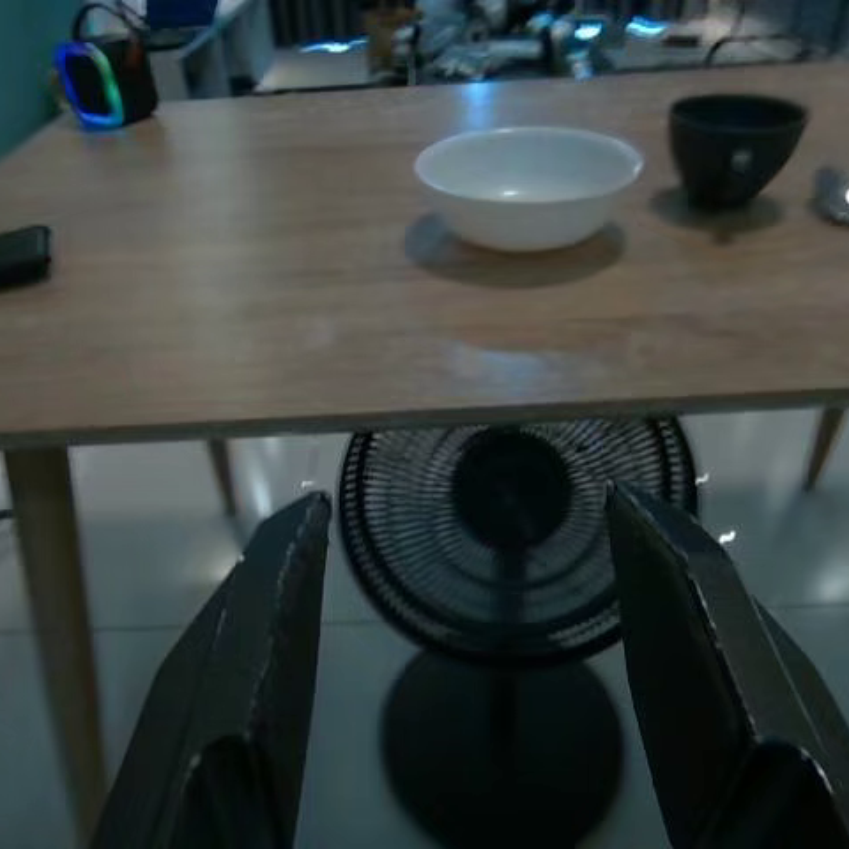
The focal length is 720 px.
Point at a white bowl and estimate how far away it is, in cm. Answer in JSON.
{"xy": [517, 186], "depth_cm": 55.1}
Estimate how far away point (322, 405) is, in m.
0.395
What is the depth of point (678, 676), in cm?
7.8
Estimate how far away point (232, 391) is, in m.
0.414
